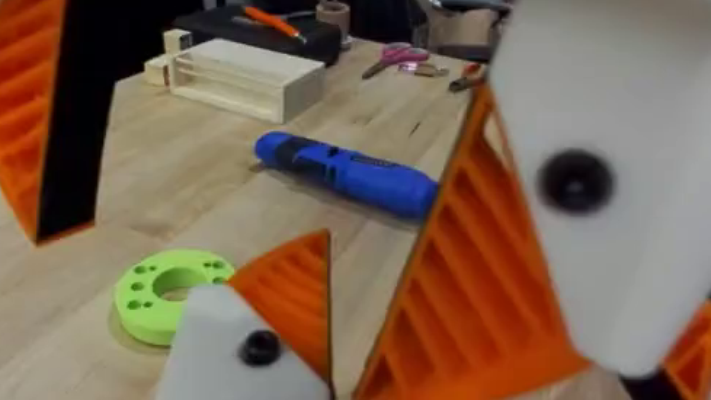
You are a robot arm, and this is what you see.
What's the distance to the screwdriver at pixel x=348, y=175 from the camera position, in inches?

About 20.3 in

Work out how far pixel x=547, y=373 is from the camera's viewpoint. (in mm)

About 118 mm

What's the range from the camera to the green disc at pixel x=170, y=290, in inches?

About 15.6 in

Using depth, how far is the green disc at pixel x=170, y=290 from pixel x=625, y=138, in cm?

About 36.5 cm

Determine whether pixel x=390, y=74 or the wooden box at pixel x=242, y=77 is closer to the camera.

The wooden box at pixel x=242, y=77

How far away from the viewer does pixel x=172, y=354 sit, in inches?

About 4.3 in

